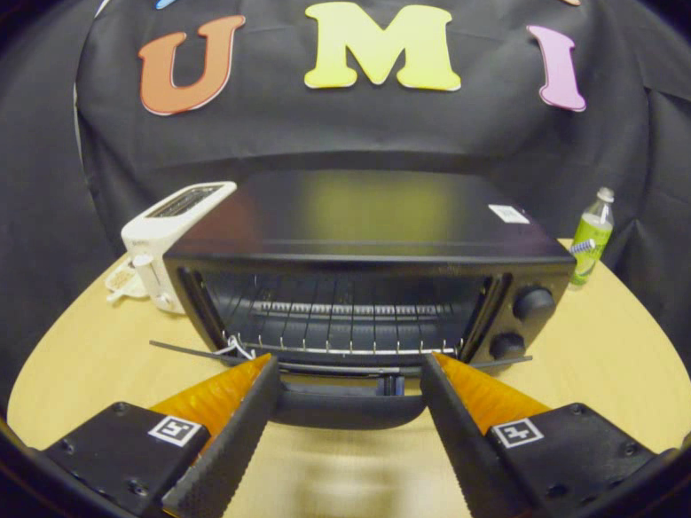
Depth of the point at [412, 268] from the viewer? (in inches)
Approximately 7.0 in.
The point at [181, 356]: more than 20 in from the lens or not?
no
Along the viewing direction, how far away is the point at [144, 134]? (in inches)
Around 20.5 in.
